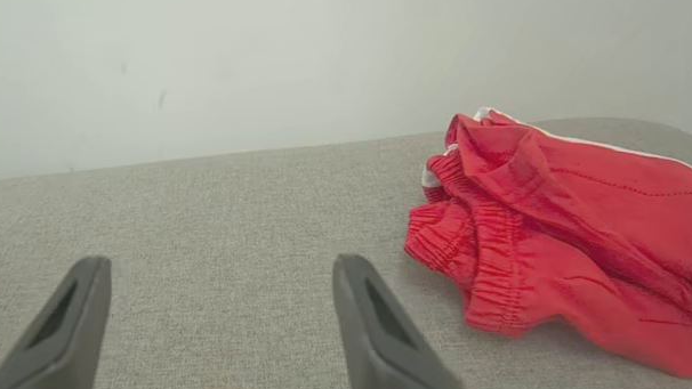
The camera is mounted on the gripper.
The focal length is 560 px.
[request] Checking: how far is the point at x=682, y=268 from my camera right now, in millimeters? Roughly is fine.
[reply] 246
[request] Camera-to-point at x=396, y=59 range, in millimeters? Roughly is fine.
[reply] 566
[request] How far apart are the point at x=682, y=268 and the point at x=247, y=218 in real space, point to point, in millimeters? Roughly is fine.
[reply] 209
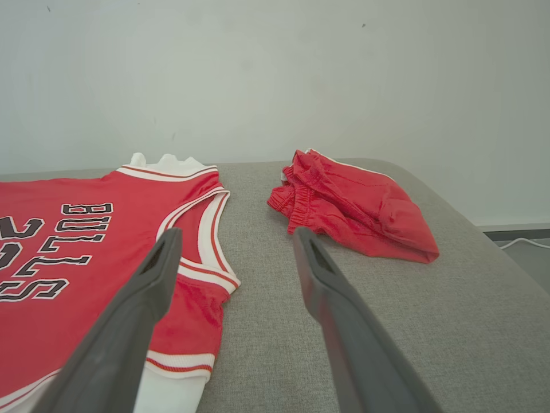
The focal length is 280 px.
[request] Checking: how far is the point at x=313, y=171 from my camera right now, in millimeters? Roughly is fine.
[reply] 310
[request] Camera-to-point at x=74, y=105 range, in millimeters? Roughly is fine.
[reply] 513
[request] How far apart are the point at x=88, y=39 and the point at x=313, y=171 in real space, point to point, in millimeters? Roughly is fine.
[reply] 482
